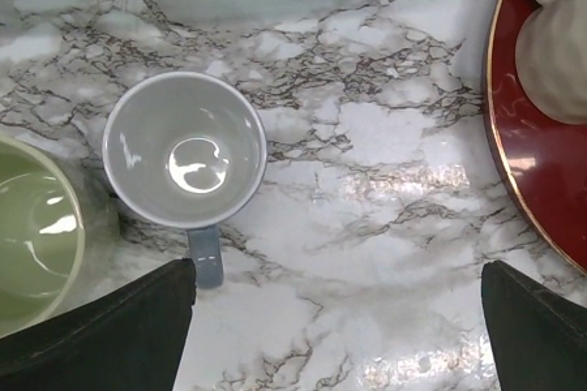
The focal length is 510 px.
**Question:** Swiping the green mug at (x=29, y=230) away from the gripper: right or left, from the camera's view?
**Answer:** left

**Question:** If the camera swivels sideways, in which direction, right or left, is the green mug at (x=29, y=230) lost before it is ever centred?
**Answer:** right

